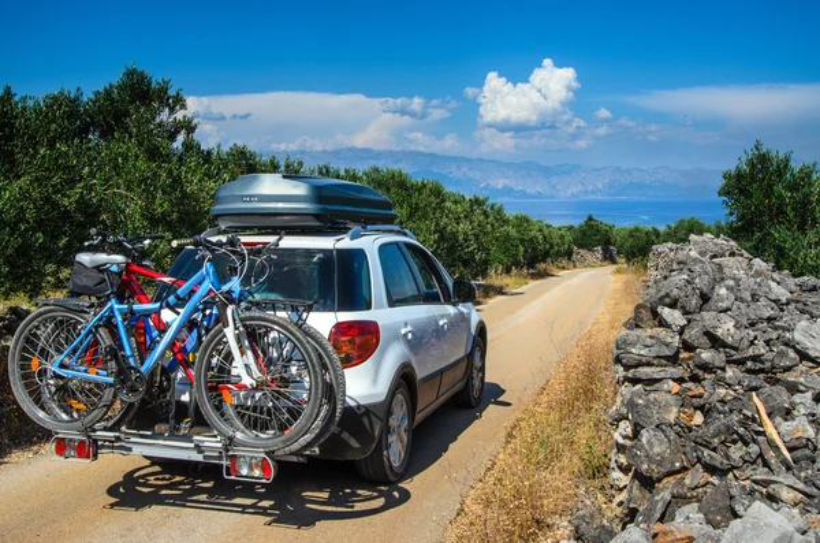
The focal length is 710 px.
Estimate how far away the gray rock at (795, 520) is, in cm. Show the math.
Edges: (783, 506), (806, 531)
True size: about 17.7 cm
Size in pixels = sqrt((806 - 783)^2 + (531 - 506)^2) = 34 px
Distance from the camera = focal length * true size / size in pixels = 710 * 17.7 / 34 = 369.6 cm
